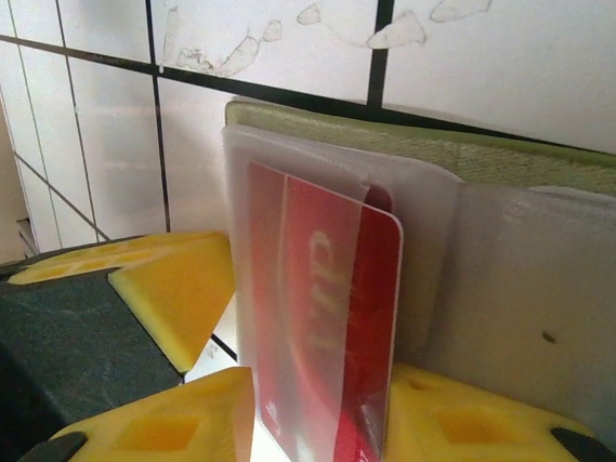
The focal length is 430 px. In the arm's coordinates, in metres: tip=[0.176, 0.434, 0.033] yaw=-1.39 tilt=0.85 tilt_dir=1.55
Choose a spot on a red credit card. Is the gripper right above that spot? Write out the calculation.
Red credit card: pixel (324, 248)
Spot straight below the gripper: (336, 374)
Error right in the image ≈ -0.005 m
Error up in the image ≈ 0.029 m
Image right, in the arm's axes = (cos(yaw), sin(yaw)) = (cos(-1.39), sin(-1.39)) = (0.180, -0.984)
Image up, in the arm's axes = (-sin(yaw), cos(yaw)) = (0.984, 0.180)
Move = error right · image right + error up · image up = -0.005 · (0.180, -0.984) + 0.029 · (0.984, 0.180) = (0.028, 0.010) m
Target = tip + move = (0.176, 0.434) + (0.028, 0.010) = (0.204, 0.444) m
Length of the move = √(0.028² + 0.010²) = 0.030 m
Lined up (within 0.02 m)? 0.030 ≥ 0.02, so no
